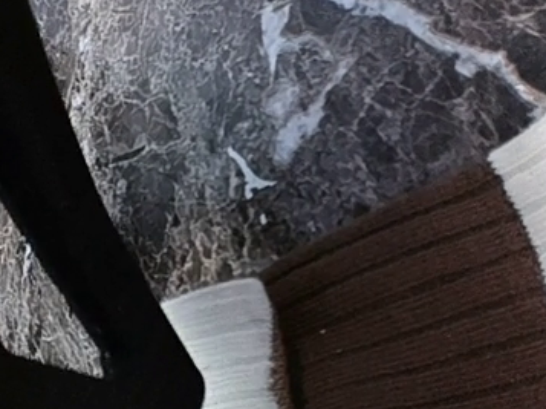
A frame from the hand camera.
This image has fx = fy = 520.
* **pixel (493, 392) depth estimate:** 72 millimetres
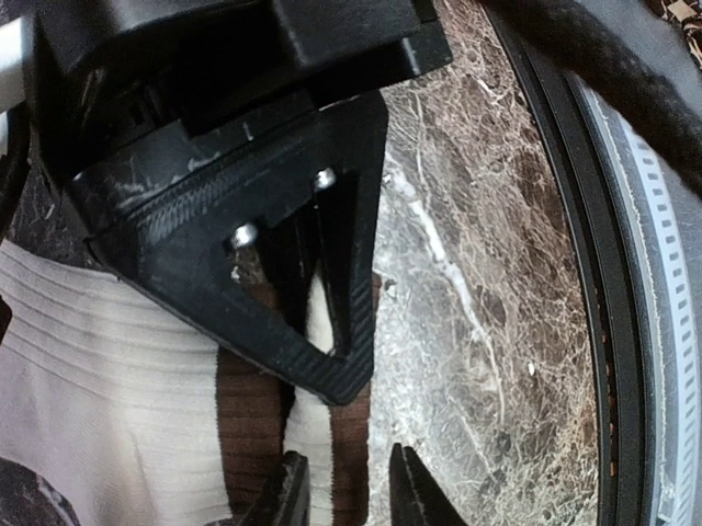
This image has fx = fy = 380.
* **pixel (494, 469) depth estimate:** 127 millimetres
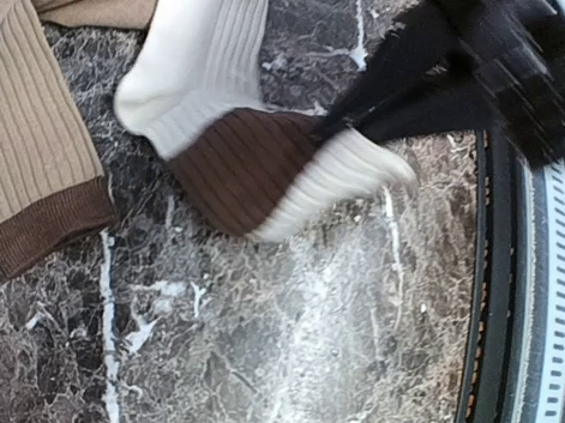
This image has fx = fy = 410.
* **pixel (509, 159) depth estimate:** 315 millimetres
